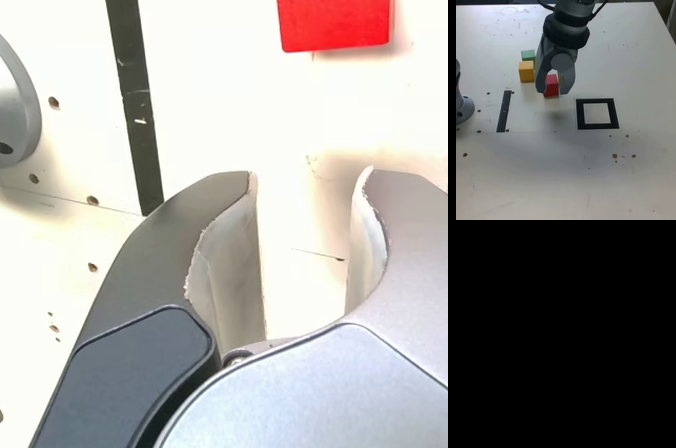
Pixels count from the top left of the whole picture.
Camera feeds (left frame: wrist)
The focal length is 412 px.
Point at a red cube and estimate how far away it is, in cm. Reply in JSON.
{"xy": [331, 4], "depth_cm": 14.4}
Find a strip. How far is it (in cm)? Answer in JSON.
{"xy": [135, 99], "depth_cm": 23.8}
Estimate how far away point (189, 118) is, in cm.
23.2
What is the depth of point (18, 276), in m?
0.374
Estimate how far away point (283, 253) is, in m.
0.259
